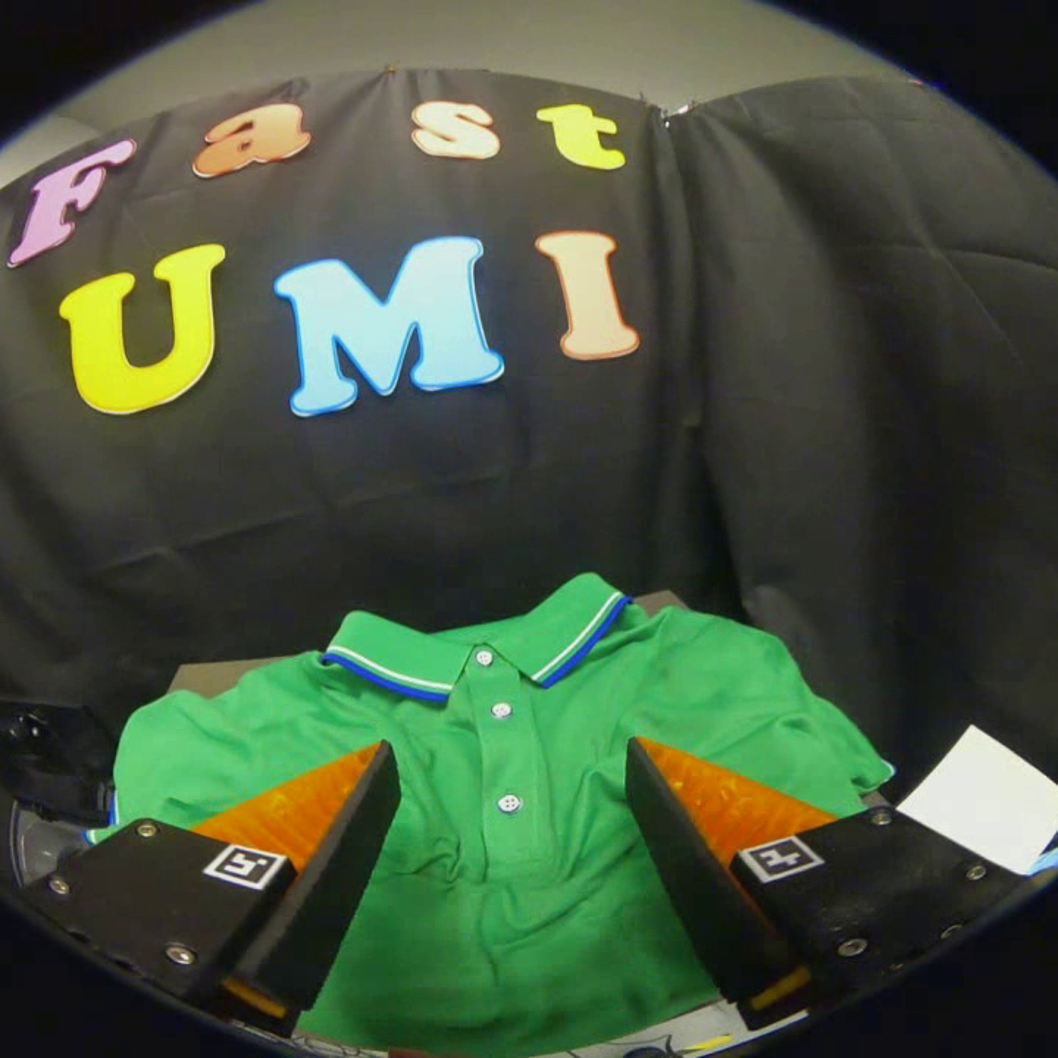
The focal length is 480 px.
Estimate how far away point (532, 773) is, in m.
0.172
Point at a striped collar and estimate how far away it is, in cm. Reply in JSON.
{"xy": [404, 659], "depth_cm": 24.0}
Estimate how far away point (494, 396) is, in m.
0.757
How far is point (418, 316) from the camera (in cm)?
68.4
